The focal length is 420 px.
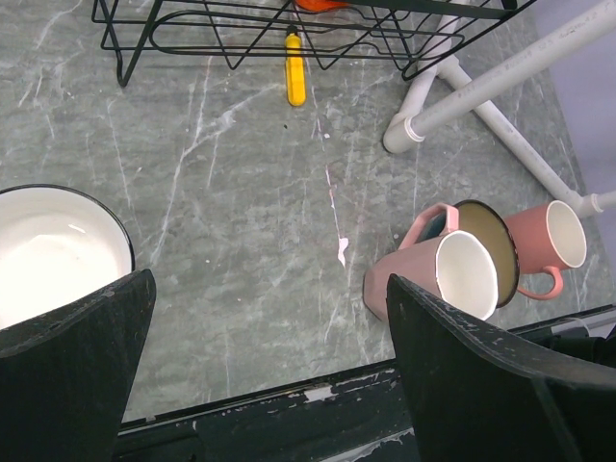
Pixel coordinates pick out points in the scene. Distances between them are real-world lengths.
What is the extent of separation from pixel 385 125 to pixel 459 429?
0.488 m

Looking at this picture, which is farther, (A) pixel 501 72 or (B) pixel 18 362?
(A) pixel 501 72

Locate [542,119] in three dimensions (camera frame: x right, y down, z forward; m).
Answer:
(0.426, -0.203, 0.775)

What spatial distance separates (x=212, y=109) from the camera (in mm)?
406

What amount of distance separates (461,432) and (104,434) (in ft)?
0.291

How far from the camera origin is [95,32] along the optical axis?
362mm

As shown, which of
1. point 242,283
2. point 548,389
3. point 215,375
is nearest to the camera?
point 548,389

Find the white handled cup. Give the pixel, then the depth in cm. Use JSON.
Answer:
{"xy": [23, 255], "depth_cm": 28.0}

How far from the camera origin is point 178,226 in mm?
358

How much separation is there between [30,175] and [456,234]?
358 millimetres

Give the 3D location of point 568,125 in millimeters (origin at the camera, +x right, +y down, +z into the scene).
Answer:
(509, -206, 835)

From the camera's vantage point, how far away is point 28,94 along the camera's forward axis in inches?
12.55

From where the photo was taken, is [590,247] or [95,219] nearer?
[95,219]

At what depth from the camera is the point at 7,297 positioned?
0.270m

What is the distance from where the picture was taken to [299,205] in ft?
1.422

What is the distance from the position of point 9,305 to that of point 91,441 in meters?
0.227

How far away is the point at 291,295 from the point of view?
0.402 meters

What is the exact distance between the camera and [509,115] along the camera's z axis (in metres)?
0.716
